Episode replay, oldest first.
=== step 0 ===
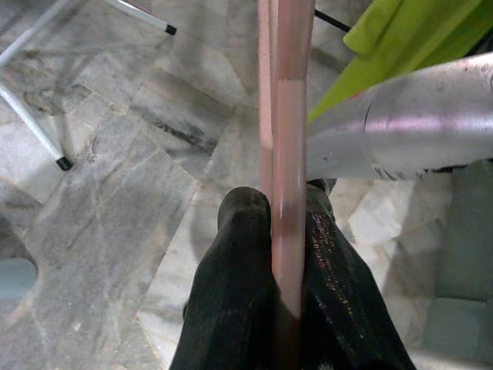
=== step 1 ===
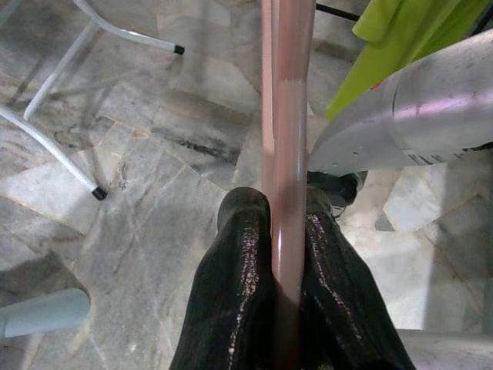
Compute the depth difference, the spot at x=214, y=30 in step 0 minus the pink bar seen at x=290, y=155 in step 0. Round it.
~91 cm.
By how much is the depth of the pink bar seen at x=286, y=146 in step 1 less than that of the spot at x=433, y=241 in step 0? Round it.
84 cm.
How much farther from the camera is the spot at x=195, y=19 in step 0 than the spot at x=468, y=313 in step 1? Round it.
17 cm.
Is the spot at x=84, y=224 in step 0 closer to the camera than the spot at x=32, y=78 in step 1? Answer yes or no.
Yes.
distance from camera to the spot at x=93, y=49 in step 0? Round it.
~88 cm.
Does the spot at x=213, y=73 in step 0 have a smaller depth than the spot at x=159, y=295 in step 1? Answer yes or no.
No.
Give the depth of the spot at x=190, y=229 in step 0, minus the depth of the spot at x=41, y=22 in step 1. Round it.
-18 cm.
